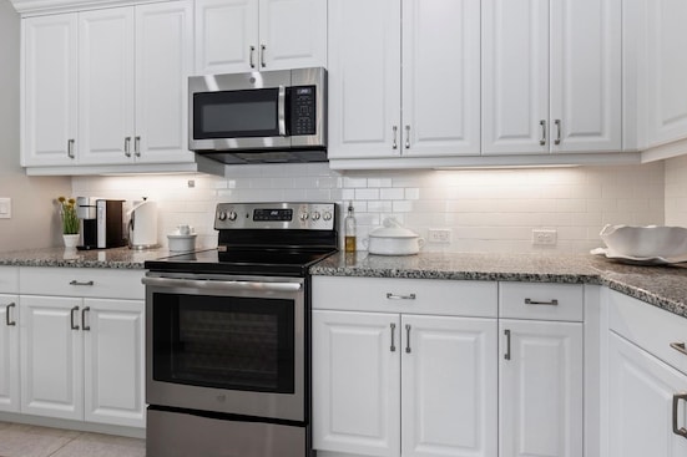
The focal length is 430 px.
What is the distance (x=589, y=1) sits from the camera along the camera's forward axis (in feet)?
6.23

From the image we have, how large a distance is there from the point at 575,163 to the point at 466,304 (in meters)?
0.89

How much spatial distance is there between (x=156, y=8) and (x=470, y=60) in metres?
1.75

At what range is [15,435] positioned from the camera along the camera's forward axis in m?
2.27

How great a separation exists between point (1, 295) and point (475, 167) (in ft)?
8.21

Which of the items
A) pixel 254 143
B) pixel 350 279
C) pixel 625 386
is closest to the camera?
pixel 625 386

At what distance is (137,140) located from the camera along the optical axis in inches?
97.0

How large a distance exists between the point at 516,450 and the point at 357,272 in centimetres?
96

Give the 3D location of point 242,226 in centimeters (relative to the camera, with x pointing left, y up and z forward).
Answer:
(59, 2, 253)

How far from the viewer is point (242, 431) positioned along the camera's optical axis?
1874 mm

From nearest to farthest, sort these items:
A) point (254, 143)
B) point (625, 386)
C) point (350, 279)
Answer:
1. point (625, 386)
2. point (350, 279)
3. point (254, 143)

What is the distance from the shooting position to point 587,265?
1.82 metres

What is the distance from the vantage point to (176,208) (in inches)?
109

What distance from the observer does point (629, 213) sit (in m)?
2.16

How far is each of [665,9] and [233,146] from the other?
199 centimetres

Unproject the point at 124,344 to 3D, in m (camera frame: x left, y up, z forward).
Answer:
(1.06, -0.56, 2.11)

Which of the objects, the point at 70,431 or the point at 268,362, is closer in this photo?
the point at 268,362

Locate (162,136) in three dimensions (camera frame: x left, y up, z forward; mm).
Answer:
(1011, 518, 2429)

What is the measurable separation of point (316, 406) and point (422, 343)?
546mm

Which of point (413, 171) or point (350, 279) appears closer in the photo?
point (350, 279)

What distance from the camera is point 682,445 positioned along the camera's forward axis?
109 cm

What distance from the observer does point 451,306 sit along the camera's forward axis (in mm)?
1729
